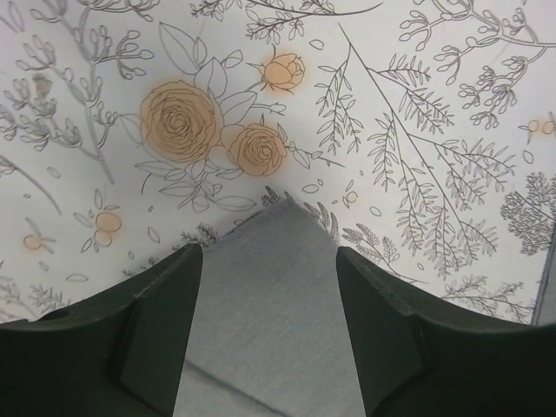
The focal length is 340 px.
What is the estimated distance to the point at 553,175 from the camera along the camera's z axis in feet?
0.626

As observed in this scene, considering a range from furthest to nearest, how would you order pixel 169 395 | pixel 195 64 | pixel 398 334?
pixel 195 64 → pixel 169 395 → pixel 398 334

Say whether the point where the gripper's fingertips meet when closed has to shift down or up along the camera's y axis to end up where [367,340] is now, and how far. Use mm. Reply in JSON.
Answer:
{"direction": "down", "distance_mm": 21}

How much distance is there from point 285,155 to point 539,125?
138 millimetres

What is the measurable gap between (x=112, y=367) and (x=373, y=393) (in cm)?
7.1

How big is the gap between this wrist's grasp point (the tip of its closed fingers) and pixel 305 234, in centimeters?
4.6

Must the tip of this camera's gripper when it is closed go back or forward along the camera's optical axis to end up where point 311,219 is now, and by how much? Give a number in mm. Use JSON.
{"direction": "forward", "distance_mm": 38}

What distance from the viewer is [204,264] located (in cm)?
19.1

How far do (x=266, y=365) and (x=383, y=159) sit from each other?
0.145 m

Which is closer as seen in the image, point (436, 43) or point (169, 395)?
point (169, 395)

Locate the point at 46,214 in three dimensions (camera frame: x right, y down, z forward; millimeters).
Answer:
(-117, 1, 175)

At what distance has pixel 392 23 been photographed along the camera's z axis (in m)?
0.160

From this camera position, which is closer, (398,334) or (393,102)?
(398,334)

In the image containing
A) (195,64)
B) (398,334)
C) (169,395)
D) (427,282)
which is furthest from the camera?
(427,282)

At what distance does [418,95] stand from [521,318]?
0.165 metres

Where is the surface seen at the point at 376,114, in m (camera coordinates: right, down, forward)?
(0.054, -0.049, 0.173)

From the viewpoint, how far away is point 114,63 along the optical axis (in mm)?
156

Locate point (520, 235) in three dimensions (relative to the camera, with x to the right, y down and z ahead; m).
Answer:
(0.149, 0.014, 0.201)

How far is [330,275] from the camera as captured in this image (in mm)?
200

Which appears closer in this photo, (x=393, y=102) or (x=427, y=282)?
(x=393, y=102)

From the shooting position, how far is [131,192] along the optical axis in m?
0.175

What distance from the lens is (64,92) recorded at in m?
0.158

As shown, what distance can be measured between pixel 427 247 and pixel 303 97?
0.112 m

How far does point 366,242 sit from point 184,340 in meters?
0.115

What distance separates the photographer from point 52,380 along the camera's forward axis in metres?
0.054

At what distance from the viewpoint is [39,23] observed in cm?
14.9

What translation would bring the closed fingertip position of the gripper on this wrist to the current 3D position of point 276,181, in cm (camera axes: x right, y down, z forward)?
(0.4, -3.4, 3.0)
